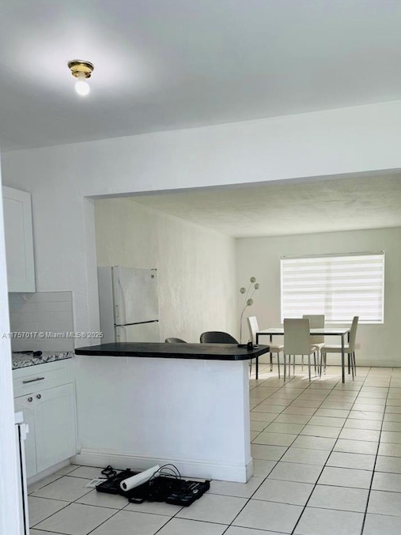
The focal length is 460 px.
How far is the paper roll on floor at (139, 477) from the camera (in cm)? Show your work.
Endpoints: (120, 487), (160, 469)
True size ≈ 27.9 cm
Apparent size = sqrt((160 - 120)^2 + (487 - 469)^2) = 44 px
Depth = focal length * true size / apparent size = 460 * 27.9 / 44 = 291.7 cm
